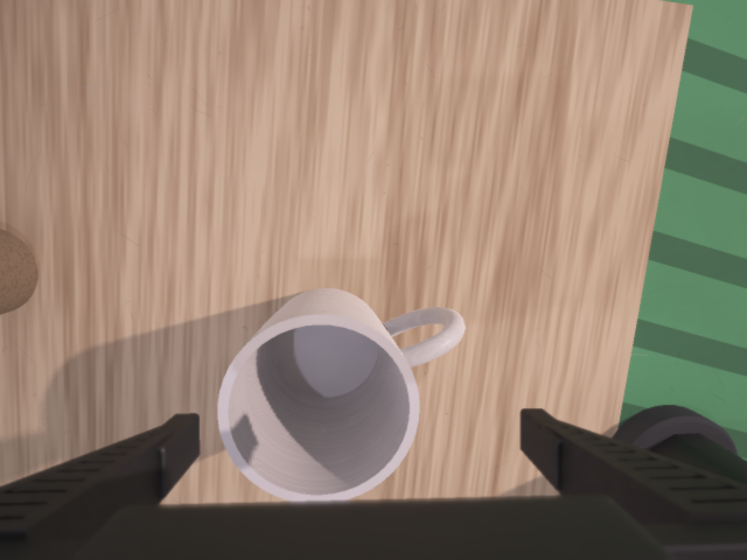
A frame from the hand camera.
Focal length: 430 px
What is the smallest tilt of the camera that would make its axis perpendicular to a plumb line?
approximately 80°
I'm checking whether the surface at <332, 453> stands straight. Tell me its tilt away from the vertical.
approximately 3°
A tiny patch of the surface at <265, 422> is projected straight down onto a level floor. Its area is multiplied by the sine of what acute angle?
approximately 3°
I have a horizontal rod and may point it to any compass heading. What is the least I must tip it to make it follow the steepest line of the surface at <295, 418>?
approximately 87°
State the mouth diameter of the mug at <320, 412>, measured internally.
approximately 8 cm
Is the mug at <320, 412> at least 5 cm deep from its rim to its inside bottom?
yep
